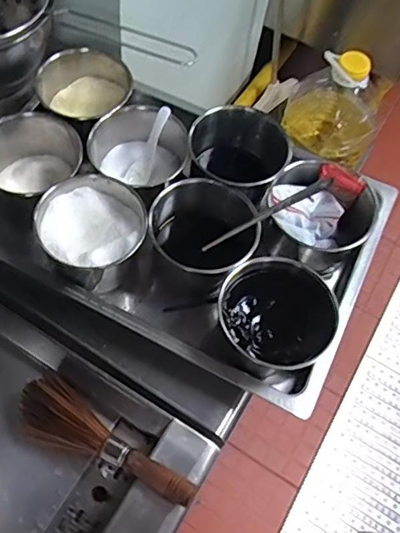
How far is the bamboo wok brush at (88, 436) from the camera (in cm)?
70.4
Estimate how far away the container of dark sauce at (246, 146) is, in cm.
83.9
